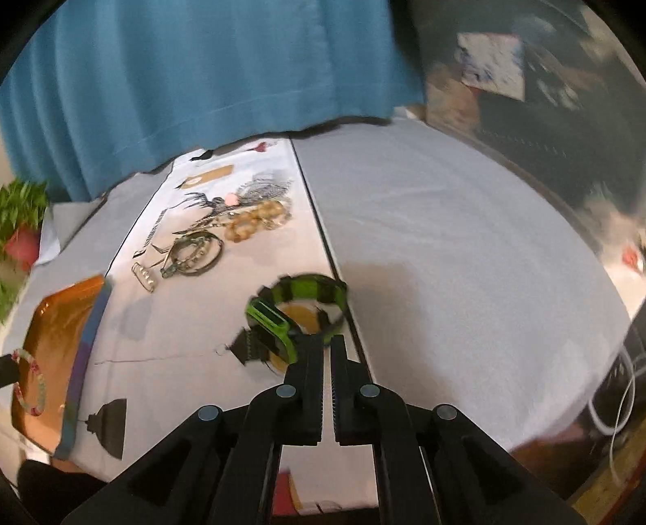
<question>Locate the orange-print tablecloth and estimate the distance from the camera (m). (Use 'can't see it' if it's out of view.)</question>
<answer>can't see it</answer>
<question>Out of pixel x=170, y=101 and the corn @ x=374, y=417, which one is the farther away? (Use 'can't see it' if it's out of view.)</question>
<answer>can't see it</answer>
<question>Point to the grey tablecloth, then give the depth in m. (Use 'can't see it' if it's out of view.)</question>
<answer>x=445, y=263, 0.208 m</answer>
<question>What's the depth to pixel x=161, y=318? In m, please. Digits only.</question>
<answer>0.200</answer>
